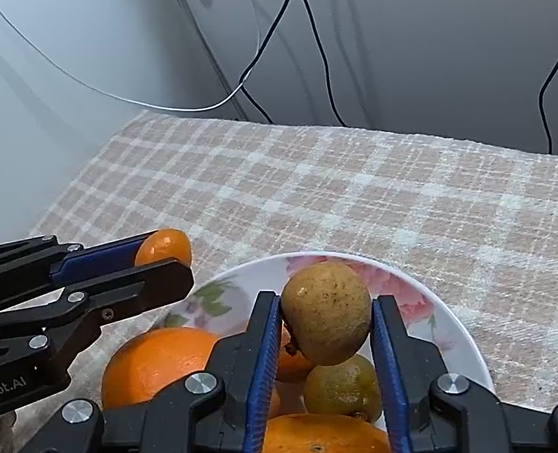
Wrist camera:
How big is the depth gap between the spot at pixel (x=135, y=84) and the spot at pixel (x=495, y=249), in cm? Tell me briefly.

My estimate is 31.4 centimetres.

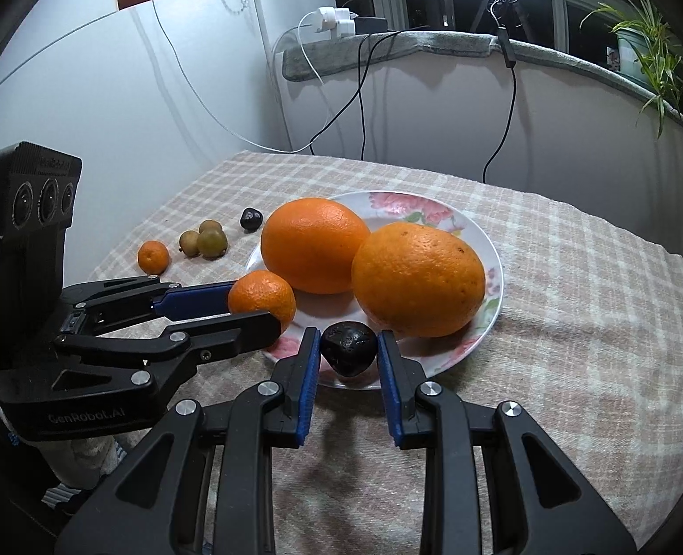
How big is the depth gap between the spot at pixel (x=182, y=391) and the spot at pixel (x=325, y=366), in cm? Tell me briefly.

My estimate is 2.6 centimetres.

